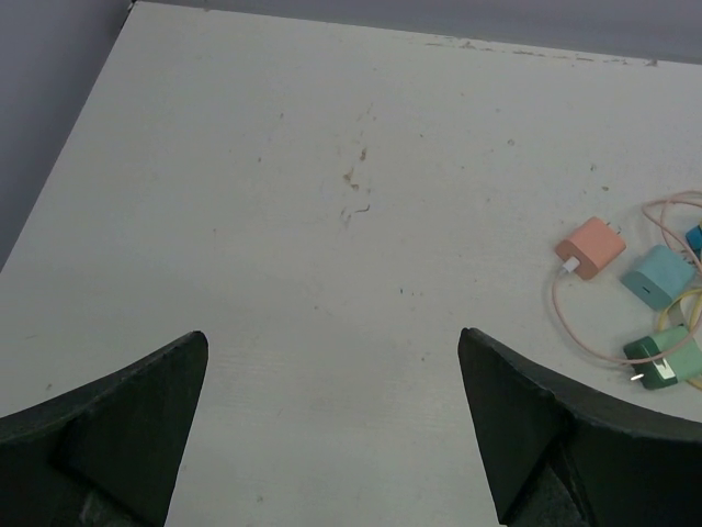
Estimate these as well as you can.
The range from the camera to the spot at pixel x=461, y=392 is 350mm.
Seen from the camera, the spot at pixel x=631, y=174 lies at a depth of 451mm.
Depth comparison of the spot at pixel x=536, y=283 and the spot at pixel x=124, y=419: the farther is the spot at pixel x=536, y=283.
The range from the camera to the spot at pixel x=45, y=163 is 435mm.
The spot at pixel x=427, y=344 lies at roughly 366mm from the camera.
